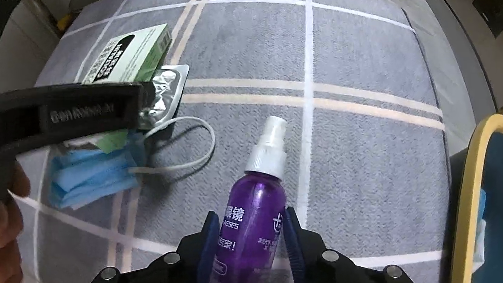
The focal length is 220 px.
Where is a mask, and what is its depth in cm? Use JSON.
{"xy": [89, 180], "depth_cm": 11.5}
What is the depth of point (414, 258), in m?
0.117
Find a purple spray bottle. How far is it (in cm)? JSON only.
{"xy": [248, 247], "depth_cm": 10.1}
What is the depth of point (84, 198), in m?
0.114
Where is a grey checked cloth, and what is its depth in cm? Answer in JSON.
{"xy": [358, 52], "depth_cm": 16.3}
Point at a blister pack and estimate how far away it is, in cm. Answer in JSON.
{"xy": [167, 88], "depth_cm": 15.6}
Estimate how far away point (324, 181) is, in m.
0.136
